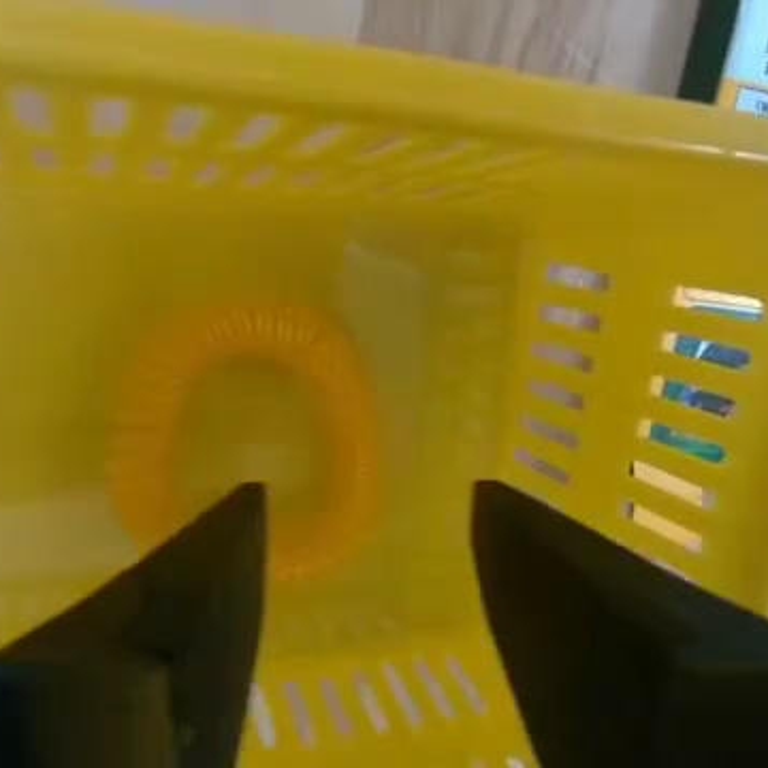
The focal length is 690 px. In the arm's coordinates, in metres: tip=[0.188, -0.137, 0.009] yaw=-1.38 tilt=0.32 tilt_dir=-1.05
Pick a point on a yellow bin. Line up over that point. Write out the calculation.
Yellow bin: at (80, 265)
Where the gripper would land: (343, 476)
Offset right in the image ≈ -0.042 m
Offset up in the image ≈ 0.039 m
Image right, in the arm's axes = (cos(yaw), sin(yaw)) = (cos(-1.38), sin(-1.38)) = (0.190, -0.982)
Image up, in the arm's axes = (-sin(yaw), cos(yaw)) = (0.982, 0.190)
Move = offset right × image right + offset up × image up = -0.042 × (0.190, -0.982) + 0.039 × (0.982, 0.190) = (0.030, 0.049) m
New position = tip + move = (0.188, -0.137) + (0.030, 0.049) = (0.218, -0.088) m
Distance to move = √(0.030² + 0.049²) = 0.057 m
Lined up to begin with (within 0.02 m)? 0.057 ≥ 0.02, so no
